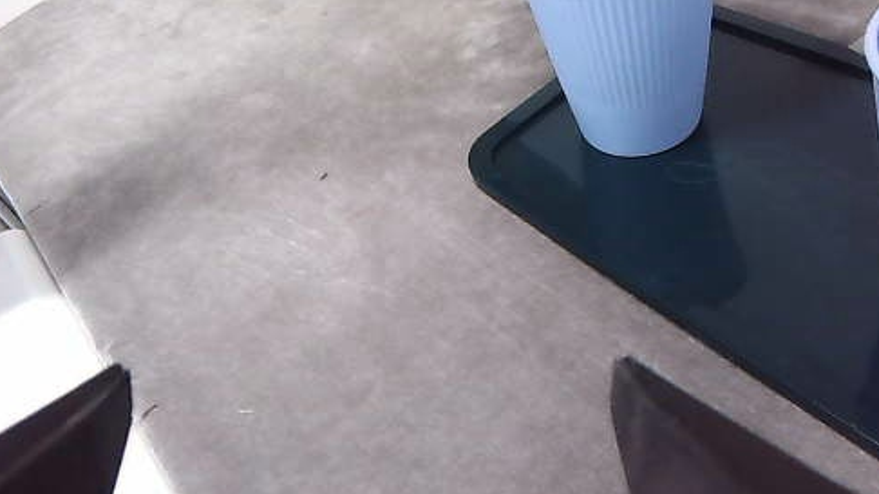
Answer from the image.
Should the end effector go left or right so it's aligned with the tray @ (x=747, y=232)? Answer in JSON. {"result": "right"}
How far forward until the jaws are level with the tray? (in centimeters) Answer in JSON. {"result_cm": 20.0}
